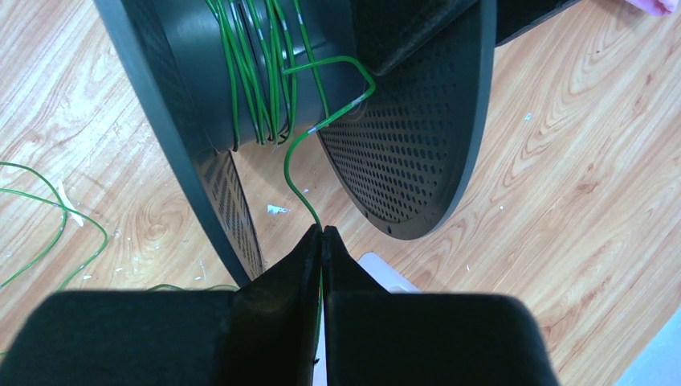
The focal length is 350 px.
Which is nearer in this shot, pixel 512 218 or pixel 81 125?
pixel 81 125

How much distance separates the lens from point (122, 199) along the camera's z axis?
0.239 metres

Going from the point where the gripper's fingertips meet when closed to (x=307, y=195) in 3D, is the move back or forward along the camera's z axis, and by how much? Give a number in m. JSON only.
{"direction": "forward", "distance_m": 0.123}

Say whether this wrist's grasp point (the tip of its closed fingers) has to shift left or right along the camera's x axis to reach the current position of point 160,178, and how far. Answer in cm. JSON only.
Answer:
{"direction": "left", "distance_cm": 11.9}

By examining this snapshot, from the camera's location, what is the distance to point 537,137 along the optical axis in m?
0.311

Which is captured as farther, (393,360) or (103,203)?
(103,203)

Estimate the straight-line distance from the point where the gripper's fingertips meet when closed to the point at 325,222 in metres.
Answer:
0.132

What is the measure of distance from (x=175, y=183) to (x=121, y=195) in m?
0.036

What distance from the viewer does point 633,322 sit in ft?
1.333

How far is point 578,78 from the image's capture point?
306 millimetres

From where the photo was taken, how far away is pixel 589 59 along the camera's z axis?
0.999 feet

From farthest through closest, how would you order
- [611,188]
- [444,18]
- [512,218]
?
[611,188] → [512,218] → [444,18]

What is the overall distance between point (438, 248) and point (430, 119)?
0.237 metres

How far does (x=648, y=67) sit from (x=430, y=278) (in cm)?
28.5

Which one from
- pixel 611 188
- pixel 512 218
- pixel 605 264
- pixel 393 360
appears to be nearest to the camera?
pixel 393 360

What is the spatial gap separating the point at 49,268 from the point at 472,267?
1.123 ft

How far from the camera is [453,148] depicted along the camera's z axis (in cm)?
9.2

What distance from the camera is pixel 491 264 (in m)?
0.333

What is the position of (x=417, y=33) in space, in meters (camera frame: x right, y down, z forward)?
(0.018, -0.034, 0.075)

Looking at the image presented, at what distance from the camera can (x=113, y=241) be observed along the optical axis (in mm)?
244

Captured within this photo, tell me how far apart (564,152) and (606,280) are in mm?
168

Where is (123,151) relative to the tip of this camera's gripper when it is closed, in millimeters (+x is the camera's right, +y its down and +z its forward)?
(-139, -46, 83)

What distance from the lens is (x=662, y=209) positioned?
37.3 centimetres

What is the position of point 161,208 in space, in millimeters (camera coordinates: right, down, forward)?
(-126, 13, 247)

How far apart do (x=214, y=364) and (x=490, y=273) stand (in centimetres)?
35.0

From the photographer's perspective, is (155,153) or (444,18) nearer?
(444,18)

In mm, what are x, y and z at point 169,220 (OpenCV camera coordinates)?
(-122, 22, 251)
